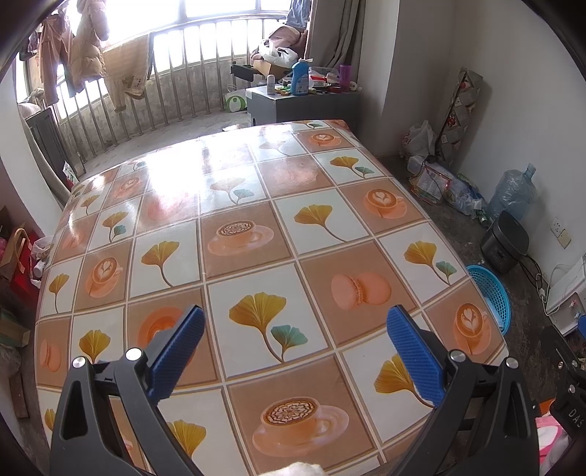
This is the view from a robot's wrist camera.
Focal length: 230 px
### Is the grey cabinet seen at (304, 103) or is the table seen at (256, 190) the farther one from the camera?
The grey cabinet

### Is the spot at pixel (262, 133) or is the spot at pixel (118, 343) the farther one from the camera?
The spot at pixel (262, 133)

### Is the spot at pixel (190, 323) or is the spot at pixel (204, 85) the farther one from the camera?
The spot at pixel (204, 85)

### Is the spot at pixel (388, 366) or is the spot at pixel (199, 170) the farther one from the camera?
The spot at pixel (199, 170)

